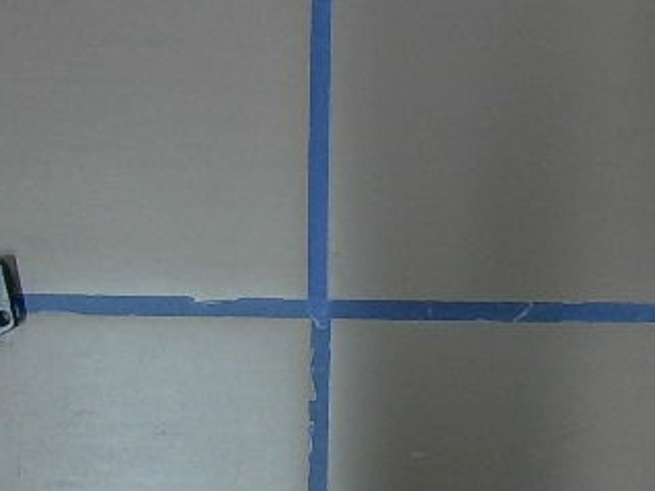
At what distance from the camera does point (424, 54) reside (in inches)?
18.42

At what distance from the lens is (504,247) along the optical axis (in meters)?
0.477

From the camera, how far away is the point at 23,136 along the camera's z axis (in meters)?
0.475

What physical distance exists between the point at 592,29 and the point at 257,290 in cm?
20.7

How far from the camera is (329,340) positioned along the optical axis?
482 mm

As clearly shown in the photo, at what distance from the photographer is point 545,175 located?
473 mm

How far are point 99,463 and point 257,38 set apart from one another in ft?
0.744

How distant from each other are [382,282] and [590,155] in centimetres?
12.0

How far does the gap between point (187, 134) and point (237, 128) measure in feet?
0.079

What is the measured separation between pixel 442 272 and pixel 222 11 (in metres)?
0.165

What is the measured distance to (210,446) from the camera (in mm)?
487

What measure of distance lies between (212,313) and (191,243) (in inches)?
1.42

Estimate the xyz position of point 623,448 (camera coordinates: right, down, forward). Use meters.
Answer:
(0.153, 0.105, 0.487)

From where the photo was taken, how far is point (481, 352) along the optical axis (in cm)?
48.3

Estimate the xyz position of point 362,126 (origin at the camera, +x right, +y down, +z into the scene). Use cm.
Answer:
(1.7, -5.8, 47.2)

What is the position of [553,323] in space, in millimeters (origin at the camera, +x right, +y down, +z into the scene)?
(114, 40, 481)

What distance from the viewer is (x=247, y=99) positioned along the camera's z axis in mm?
472

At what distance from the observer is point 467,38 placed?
0.467 meters
